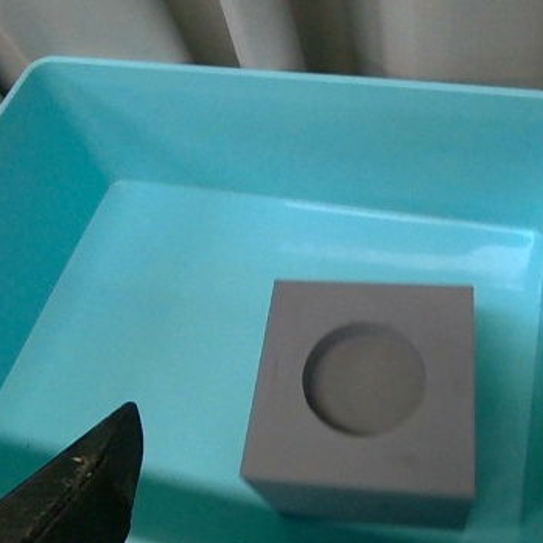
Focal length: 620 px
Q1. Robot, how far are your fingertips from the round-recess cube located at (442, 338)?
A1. 6.5 inches

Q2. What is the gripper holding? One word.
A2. Nothing

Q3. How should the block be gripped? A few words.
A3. By two opposite flat sides

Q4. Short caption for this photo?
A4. Grey block in a turquoise bin

